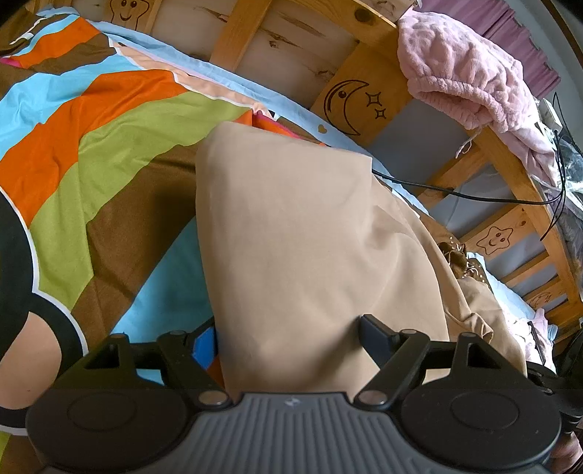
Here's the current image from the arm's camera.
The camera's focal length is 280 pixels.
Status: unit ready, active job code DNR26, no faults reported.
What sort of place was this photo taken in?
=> A bedroom, over a bed
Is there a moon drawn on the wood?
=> Yes, a crescent moon is drawn on one of the wooden boards.
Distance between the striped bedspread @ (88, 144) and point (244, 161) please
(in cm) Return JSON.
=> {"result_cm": 16.9}
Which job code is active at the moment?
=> DNR26
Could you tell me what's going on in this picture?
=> A dark gripper with rounded tips is at the bottom of the view, up against a large piece of plain beige fabric. Beneath it is a colorful bed cover, and behind that is a wooden frame with a pink fluffy cloth hanging over it.
